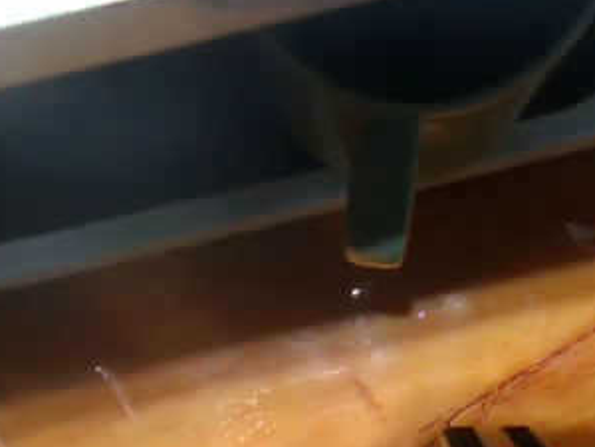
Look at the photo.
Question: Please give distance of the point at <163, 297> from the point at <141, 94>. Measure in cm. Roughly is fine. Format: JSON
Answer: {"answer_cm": 8}

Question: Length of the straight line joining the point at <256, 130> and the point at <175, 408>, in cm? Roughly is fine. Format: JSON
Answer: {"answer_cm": 11}

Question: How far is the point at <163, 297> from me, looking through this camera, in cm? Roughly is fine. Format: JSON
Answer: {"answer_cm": 34}

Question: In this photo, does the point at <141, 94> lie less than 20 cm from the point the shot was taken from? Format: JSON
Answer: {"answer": false}

